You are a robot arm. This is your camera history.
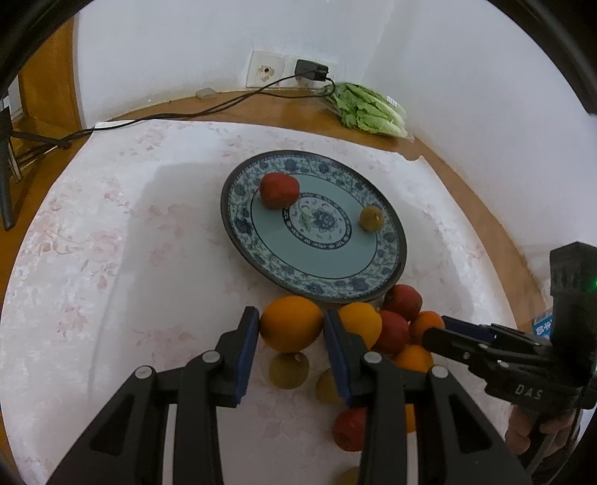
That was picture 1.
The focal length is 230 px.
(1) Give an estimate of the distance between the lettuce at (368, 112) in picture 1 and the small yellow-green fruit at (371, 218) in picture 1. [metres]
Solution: 0.322 metres.
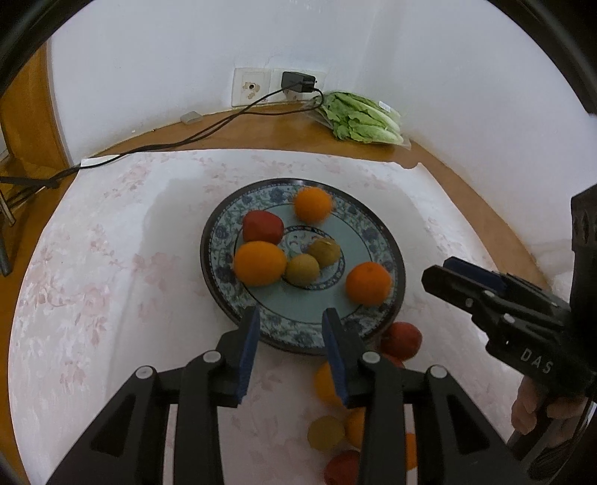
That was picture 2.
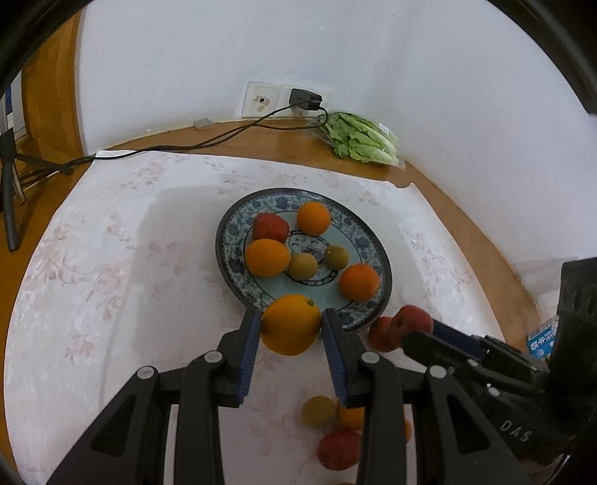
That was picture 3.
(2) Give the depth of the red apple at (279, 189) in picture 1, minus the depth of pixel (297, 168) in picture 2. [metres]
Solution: -0.108 metres.
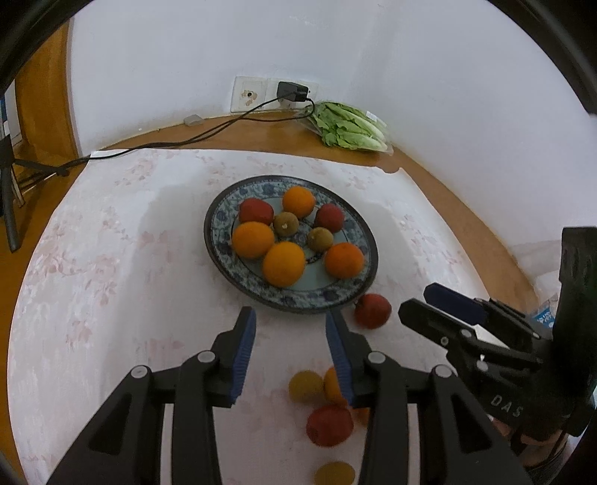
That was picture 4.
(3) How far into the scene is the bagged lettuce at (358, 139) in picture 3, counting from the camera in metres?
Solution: 0.421 metres.
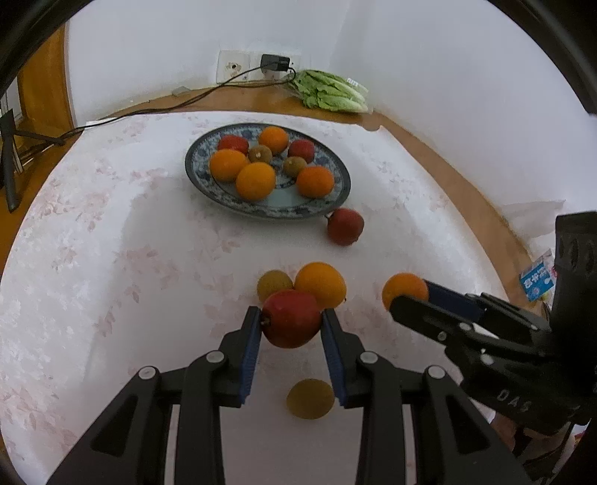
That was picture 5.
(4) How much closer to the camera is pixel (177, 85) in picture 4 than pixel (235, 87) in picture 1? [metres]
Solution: 0.069 metres.
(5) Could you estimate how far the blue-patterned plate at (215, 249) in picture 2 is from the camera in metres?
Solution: 0.171 metres.
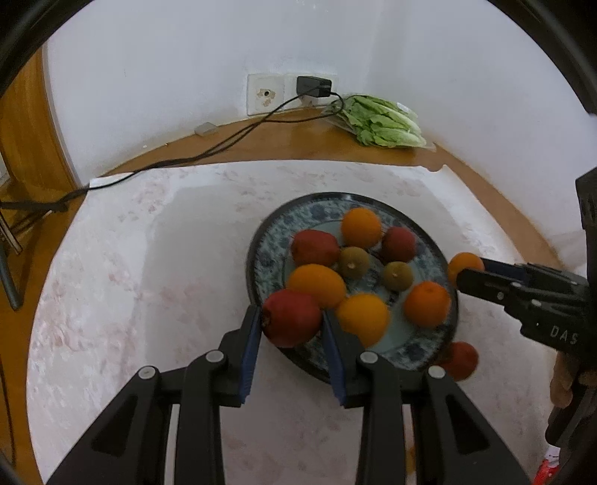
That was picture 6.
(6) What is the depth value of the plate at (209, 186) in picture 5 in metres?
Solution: 0.193 metres.
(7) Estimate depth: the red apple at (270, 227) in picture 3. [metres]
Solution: 0.200 metres.
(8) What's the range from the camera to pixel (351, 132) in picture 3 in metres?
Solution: 0.429 metres.
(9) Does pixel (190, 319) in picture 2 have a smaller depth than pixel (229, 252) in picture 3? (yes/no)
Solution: Yes.
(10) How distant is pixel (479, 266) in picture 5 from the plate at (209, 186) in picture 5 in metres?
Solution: 0.357 metres.
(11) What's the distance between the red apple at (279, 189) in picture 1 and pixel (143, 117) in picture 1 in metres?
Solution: 0.292 metres.
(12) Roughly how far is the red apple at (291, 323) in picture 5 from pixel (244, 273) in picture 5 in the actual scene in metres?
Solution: 0.070 metres.
